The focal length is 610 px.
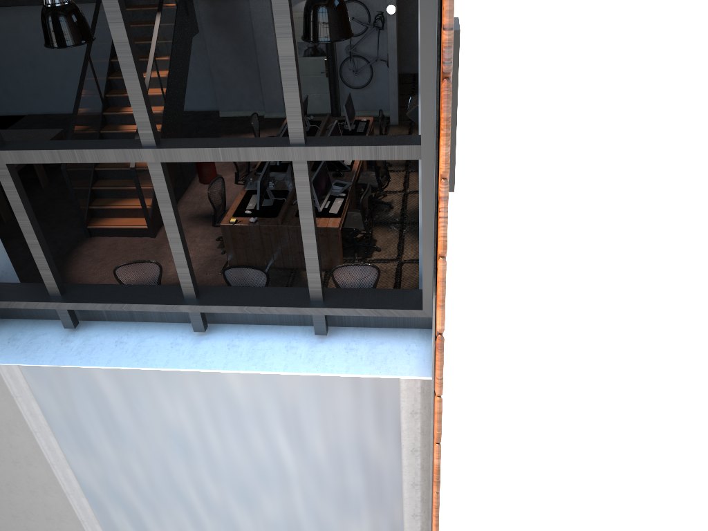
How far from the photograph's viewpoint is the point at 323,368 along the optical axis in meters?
2.87

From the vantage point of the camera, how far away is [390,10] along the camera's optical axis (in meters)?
12.0

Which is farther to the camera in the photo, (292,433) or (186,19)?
(186,19)

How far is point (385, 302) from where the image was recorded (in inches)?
112

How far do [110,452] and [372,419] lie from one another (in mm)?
1932

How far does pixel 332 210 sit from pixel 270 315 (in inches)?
234

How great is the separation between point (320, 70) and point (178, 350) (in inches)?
459

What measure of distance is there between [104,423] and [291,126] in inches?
110

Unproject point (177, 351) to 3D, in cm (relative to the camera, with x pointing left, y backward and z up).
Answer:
(87, -303, -43)

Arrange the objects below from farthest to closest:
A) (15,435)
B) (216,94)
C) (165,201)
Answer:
(216,94) → (15,435) → (165,201)

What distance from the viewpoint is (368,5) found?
497 inches

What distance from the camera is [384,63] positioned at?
43.5 ft

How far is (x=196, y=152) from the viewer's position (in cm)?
248

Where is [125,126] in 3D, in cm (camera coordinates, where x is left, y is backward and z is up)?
(396, -1063, 240)

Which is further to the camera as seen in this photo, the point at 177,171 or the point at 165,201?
the point at 177,171

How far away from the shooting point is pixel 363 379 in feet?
12.0

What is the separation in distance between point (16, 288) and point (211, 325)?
1007 millimetres

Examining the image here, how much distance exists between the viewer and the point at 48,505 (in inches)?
190

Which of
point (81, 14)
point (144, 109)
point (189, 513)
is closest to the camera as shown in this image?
point (144, 109)

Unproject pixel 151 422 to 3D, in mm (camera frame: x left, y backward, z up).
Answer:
(1351, -4095, -1050)

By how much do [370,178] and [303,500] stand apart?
6.77 metres

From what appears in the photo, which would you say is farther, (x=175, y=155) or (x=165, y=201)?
(x=165, y=201)

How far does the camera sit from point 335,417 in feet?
12.7
